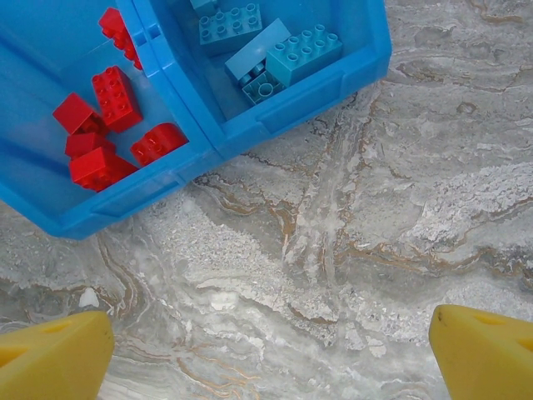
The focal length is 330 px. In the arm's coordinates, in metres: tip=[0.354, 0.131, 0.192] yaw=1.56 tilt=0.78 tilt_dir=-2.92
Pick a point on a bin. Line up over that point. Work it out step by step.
Bin: at (275, 112)
Spot straight below the gripper: (321, 310)
Offset right in the picture: about -0.021 m
Offset up in the picture: about 0.146 m
Picture right, in the arm's axes = (cos(yaw), sin(yaw)) = (cos(1.56), sin(1.56)) = (0.011, 1.000)
Picture up, in the arm's axes = (-sin(yaw), cos(yaw)) = (-1.000, 0.011)
Move = offset right * picture right + offset up * picture up = -0.021 * (0.011, 1.000) + 0.146 * (-1.000, 0.011) = (-0.146, -0.019) m
Target = tip + move = (0.354, 0.131) + (-0.146, -0.019) = (0.208, 0.112) m
Distance to move = sqrt((-0.146)^2 + (-0.019)^2) = 0.147 m
Lined up before the move (within 0.02 m)? 0.147 >= 0.02, so no
